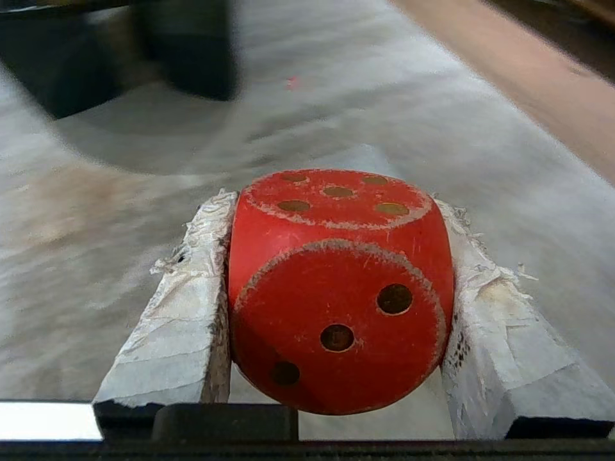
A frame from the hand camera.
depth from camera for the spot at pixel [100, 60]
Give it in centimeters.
111 centimeters
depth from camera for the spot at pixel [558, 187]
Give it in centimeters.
94 centimeters
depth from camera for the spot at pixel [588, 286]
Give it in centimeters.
78 centimeters
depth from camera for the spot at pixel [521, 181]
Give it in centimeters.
95 centimeters
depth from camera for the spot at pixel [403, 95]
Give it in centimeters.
117 centimeters
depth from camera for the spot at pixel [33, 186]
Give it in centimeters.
101 centimeters
